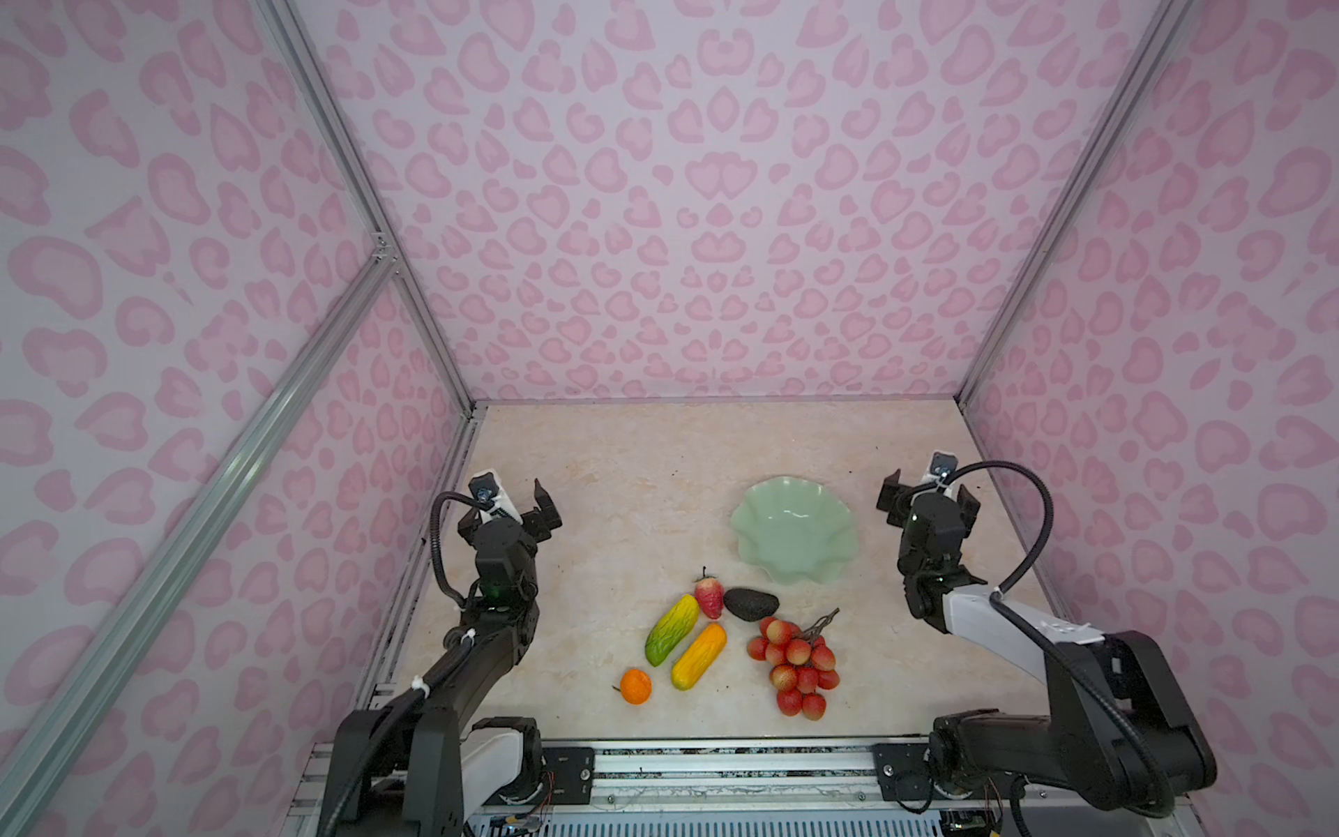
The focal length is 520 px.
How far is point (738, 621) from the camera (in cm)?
88.9
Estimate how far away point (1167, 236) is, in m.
0.747
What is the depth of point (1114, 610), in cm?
86.0
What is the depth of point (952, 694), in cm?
82.8
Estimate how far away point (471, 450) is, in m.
1.161
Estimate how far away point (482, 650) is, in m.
0.560
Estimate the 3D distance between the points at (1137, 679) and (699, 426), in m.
0.862
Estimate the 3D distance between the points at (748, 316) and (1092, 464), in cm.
67.6
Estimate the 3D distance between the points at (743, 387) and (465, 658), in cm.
87.1
